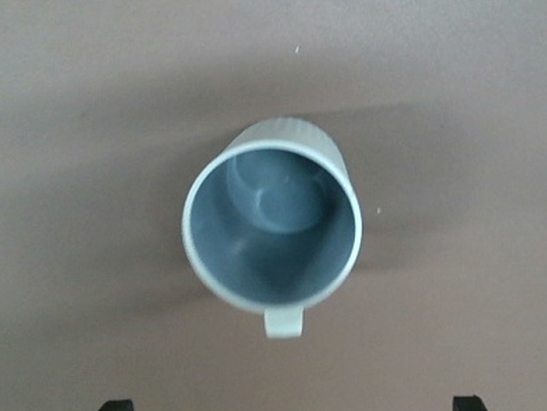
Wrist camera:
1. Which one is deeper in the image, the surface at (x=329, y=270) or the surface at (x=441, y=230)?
The surface at (x=441, y=230).
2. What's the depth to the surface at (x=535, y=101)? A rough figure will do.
31 cm.
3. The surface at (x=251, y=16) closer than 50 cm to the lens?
Yes.
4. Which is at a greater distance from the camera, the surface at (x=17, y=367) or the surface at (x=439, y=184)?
The surface at (x=17, y=367).
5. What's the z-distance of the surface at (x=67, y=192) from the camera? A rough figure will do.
36 cm.
